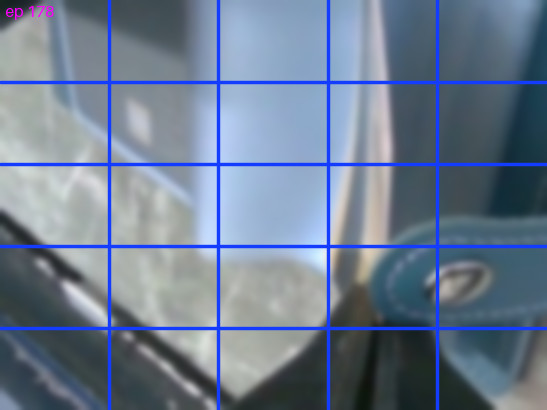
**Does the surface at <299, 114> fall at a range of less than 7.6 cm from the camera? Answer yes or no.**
no

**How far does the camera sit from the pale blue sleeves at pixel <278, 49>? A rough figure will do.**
approx. 16 cm

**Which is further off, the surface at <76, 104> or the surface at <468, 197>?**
the surface at <76, 104>

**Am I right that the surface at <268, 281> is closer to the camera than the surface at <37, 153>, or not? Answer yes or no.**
yes

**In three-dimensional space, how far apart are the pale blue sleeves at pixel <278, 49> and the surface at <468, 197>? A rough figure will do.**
approx. 5 cm

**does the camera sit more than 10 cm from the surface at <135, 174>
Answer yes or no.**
yes

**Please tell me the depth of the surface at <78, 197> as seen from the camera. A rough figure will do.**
approx. 29 cm

